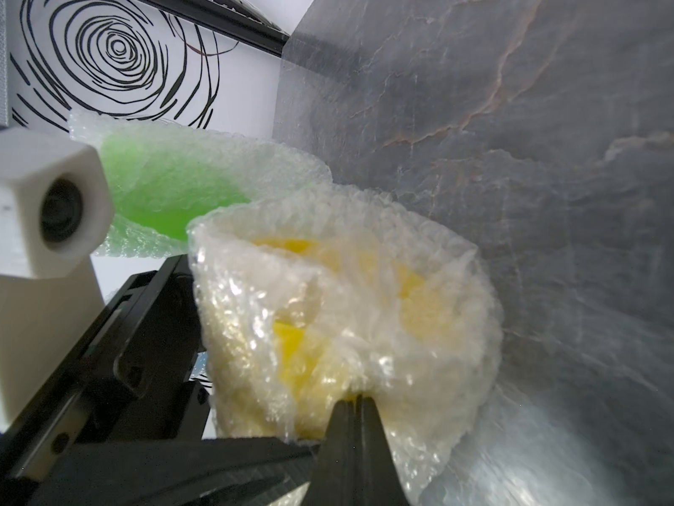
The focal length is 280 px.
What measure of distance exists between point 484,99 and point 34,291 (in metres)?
0.17

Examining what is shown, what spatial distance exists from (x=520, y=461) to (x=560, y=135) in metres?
0.10

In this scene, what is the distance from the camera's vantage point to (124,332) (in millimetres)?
120

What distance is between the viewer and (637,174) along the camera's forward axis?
0.07 meters

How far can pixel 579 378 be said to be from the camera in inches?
3.07

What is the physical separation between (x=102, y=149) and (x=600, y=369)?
0.941ft

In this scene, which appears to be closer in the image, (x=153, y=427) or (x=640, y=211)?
(x=640, y=211)

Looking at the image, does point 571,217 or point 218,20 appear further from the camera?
point 218,20

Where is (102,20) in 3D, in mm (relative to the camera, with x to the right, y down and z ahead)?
(-360, -335, 457)

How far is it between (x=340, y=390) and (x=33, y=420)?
9.9 cm

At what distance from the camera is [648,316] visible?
6.6cm

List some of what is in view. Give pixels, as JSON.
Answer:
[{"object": "bubble wrap", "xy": [351, 314]}]

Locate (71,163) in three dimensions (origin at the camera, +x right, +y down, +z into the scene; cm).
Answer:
(-7.3, -2.3, 8.2)

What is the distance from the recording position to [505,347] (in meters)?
0.10

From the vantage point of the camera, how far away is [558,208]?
0.09 m

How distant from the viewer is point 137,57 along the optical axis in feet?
1.59

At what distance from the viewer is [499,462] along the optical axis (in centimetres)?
9.8

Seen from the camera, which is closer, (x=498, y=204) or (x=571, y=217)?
(x=571, y=217)
